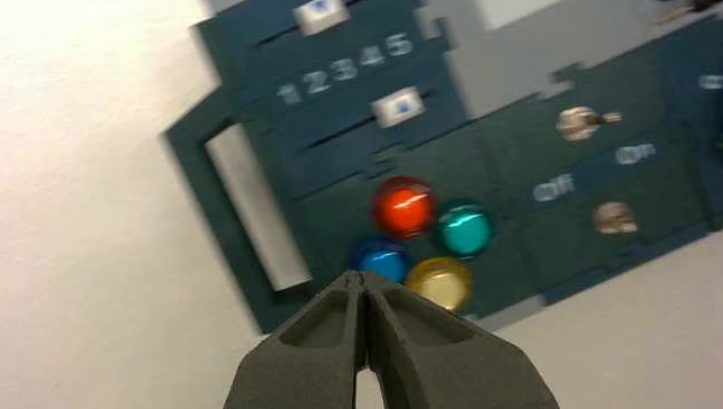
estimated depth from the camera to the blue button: 0.248 meters
